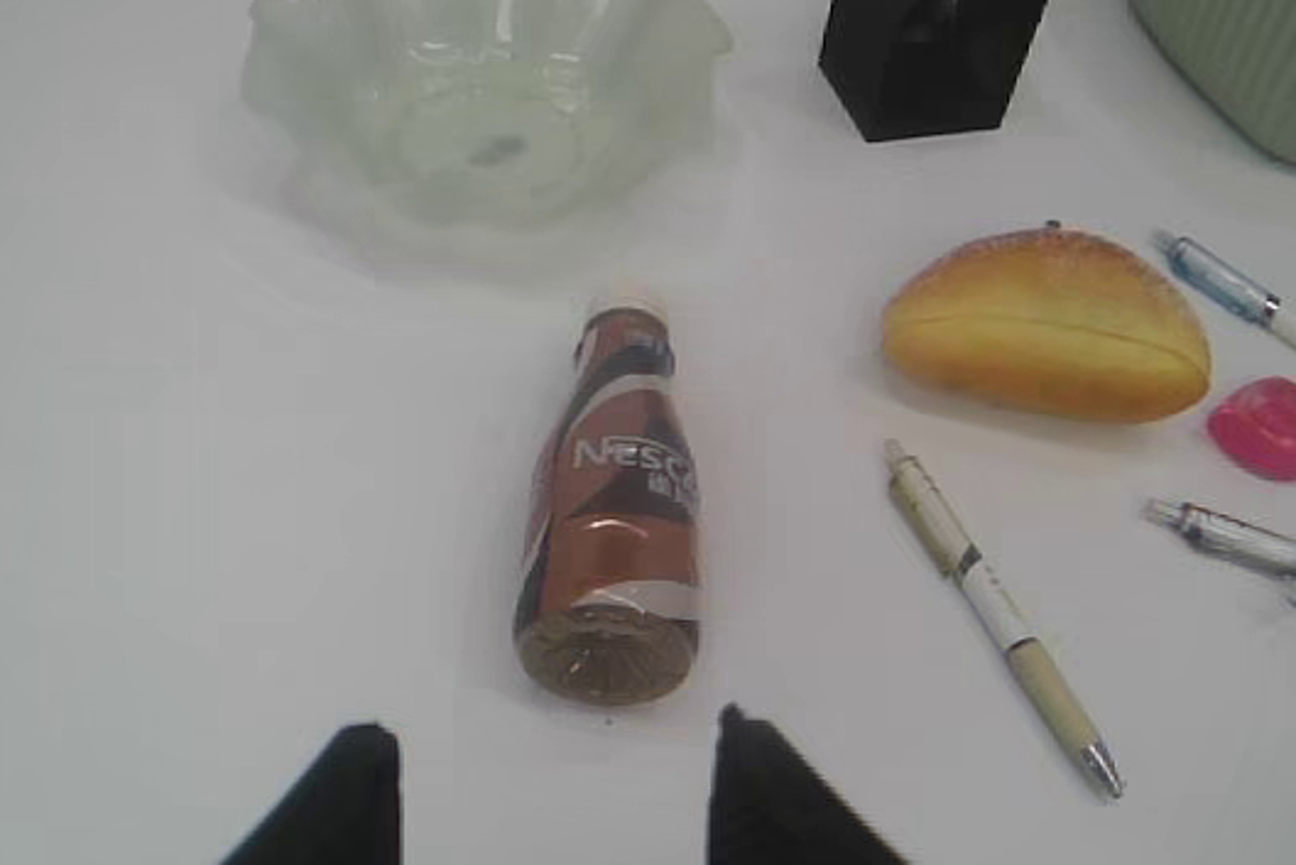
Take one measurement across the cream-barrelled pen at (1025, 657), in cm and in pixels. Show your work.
Real size ~ 14.8 cm
Edges: (885, 449), (1119, 797)
Size in pixels = sqrt((1119 - 885)**2 + (797 - 449)**2) = 419 px
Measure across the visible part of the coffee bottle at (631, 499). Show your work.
Real size ~ 5.3 cm
Edges: (532, 499), (696, 499)
Size in pixels = 696 - 532 = 164 px
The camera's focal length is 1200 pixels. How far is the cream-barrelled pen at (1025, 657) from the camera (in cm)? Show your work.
Distance = focal length * real size / size in pixels = 1200 * 14.8 / 419 = 42.4 cm
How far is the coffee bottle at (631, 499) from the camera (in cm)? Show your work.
Distance = focal length * real size / size in pixels = 1200 * 5.3 / 164 = 38.8 cm
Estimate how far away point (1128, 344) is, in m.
0.437
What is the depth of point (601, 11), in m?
0.603
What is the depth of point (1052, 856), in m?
0.368
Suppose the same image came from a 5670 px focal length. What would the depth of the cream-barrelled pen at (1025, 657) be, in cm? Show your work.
Distance = focal length * real size / size in pixels = 5670 * 14.8 / 419 = 200.3 cm
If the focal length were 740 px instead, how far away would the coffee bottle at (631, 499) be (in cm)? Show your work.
Distance = focal length * real size / size in pixels = 740 * 5.3 / 164 = 23.9 cm
